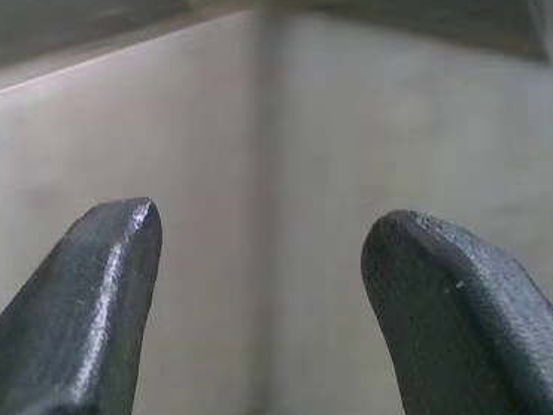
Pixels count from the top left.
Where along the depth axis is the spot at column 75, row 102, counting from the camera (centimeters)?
49.0 cm
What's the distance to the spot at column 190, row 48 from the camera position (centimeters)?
56.5 cm
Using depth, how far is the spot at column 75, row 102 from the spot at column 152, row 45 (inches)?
3.6 in
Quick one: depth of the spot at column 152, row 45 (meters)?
0.531 m
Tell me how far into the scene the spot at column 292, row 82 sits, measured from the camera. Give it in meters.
0.694 m
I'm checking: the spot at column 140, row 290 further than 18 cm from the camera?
nope
